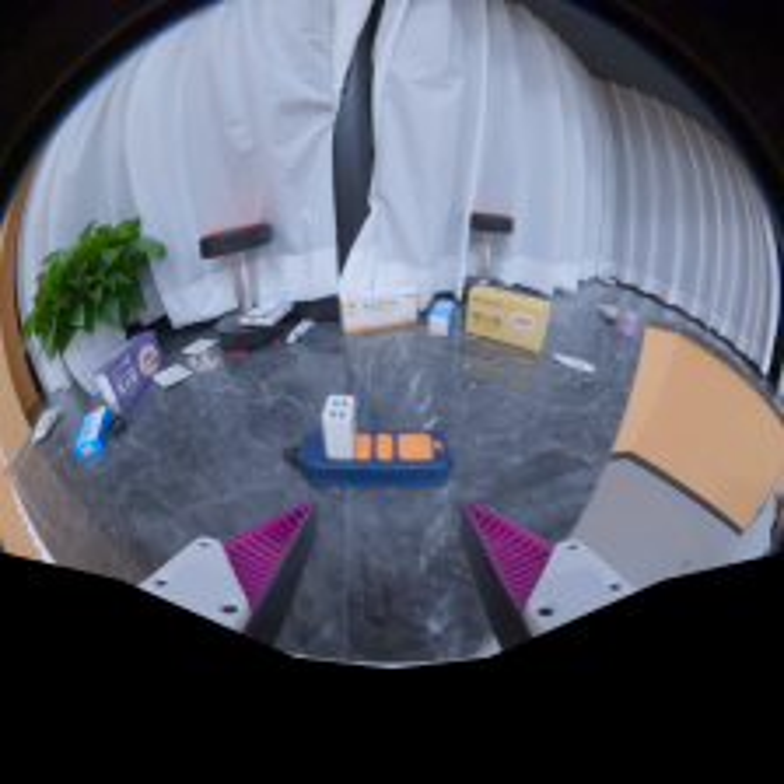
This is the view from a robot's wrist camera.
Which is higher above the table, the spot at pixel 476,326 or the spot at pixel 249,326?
the spot at pixel 249,326
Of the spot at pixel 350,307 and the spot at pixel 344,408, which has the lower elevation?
the spot at pixel 350,307
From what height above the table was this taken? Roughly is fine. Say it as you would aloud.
twenty-seven centimetres
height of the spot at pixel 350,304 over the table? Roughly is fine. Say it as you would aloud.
six centimetres
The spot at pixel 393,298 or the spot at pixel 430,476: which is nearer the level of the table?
the spot at pixel 430,476
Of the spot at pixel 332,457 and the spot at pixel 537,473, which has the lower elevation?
the spot at pixel 537,473
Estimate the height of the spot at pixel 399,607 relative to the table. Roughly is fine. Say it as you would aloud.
zero centimetres
